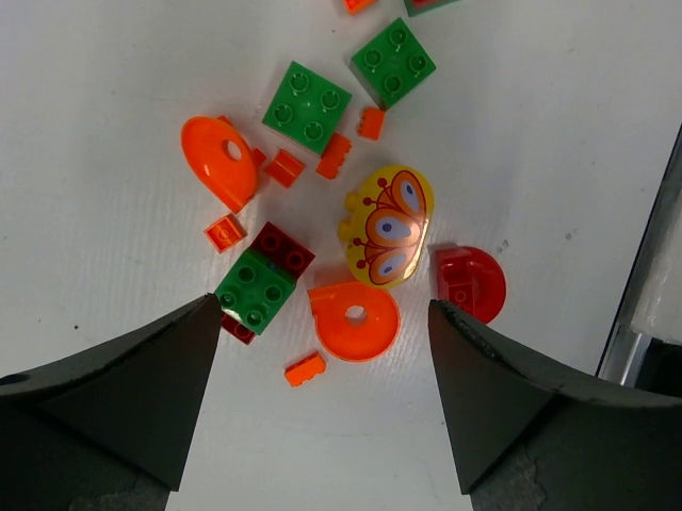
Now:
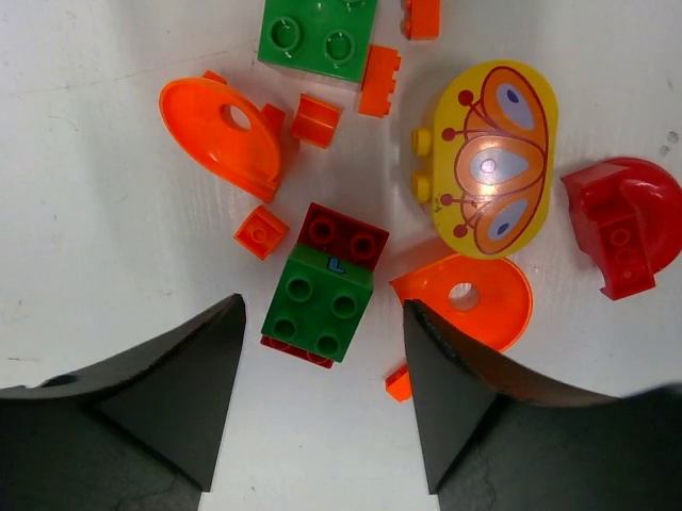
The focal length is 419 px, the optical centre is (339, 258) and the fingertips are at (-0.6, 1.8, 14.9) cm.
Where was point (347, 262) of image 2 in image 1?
[282, 268]
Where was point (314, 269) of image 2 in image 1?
[259, 265]
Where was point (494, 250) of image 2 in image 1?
[380, 282]
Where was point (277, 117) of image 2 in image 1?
[260, 158]
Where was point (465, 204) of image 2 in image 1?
[367, 248]
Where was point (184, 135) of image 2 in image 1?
[191, 152]
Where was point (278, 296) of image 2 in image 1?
[229, 276]
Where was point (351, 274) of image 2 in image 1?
[282, 275]
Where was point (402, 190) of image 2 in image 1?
[331, 228]
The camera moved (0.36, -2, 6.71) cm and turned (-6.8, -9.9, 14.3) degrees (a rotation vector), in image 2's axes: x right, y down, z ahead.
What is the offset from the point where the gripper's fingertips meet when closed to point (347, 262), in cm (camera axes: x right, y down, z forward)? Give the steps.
Match in image 1: (282, 268)
Lens distortion: small
With the camera's turn undone = (282, 268) rotated by (6.8, 9.9, -14.3) degrees = (352, 223)
Shift in y = 223 - 262 = -39 px
Pixels from centre = 223 - 258 = -35 px
Depth = (focal length * move down - pixels from centre * move ahead) / shift = (419 * (-2) - (-35) * 6.71) / (-39) = (-838 - (-234.85)) / (-39) = -603.15 / (-39) = 15.5 cm
Right of the camera = (x - centre x) * depth / focal length = (347 - 339) * 15.5 / 419 = 0.3 cm
Down from the camera = (y - centre y) * depth / focal length = (262 - 258) * 15.5 / 419 = 0.1 cm
Offset = (right, down, depth) - fingertips = (0.3, 0.1, 15.5) - (-0.6, 1.8, 14.9) = (0.9, -1.7, 0.6) cm
Would the fingertips close on that exact spot? no
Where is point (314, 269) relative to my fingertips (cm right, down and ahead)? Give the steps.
Match in image 1: (259, 265)
Lens distortion: small
With the camera's turn undone = (259, 265) rotated by (6.8, 9.9, -14.3) degrees = (330, 226)
Shift in y = 226 - 269 = -43 px
Pixels from centre = 226 - 258 = -32 px
Depth = (focal length * move down - pixels from centre * move ahead) / shift = (419 * (-2) - (-32) * 6.71) / (-43) = (-838 - (-214.72)) / (-43) = -623.28 / (-43) = 14.5 cm
Right of the camera = (x - centre x) * depth / focal length = (314 - 339) * 14.5 / 419 = -0.9 cm
Down from the camera = (y - centre y) * depth / focal length = (269 - 258) * 14.5 / 419 = 0.4 cm
Offset = (right, down, depth) - fingertips = (-0.9, 0.4, 14.5) - (-0.6, 1.8, 14.9) = (-0.3, -1.4, -0.4) cm
Would the fingertips close on that exact spot? maybe
